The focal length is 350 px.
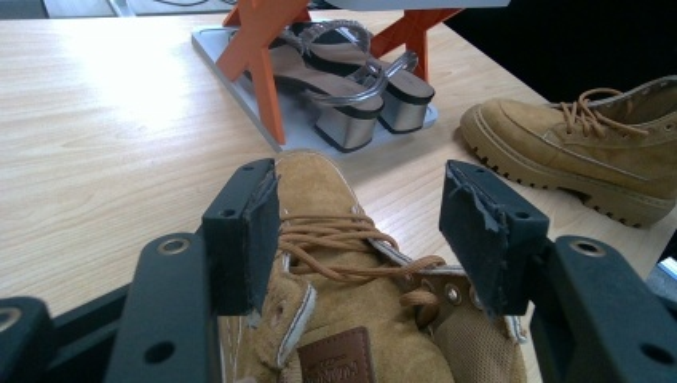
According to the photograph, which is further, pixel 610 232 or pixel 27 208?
pixel 610 232

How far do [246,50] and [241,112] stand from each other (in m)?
0.068

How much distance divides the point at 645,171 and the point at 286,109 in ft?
1.335

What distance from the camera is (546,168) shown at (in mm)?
414

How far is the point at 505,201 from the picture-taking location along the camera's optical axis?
0.085 meters

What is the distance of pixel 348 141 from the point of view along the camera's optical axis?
35.3cm

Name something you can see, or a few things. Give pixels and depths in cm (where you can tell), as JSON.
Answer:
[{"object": "silver-heeled strappy sandals", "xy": [352, 88]}, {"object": "brown tongue label", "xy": [336, 359], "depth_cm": 14.4}]

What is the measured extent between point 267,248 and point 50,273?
0.708 feet

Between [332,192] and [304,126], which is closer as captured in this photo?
[332,192]

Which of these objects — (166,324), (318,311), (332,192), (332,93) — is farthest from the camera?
(332,93)

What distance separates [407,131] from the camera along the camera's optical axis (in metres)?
0.412

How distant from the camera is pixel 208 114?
1.183 ft

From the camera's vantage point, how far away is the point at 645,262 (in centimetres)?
40.6

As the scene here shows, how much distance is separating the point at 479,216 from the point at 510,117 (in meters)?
0.372

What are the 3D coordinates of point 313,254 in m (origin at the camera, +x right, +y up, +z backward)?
(-0.012, -0.035, -0.189)

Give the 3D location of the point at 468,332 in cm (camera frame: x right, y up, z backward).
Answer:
(5.0, -5.4, -13.0)

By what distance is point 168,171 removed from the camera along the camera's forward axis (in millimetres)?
301

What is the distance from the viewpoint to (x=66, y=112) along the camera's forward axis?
0.310 meters
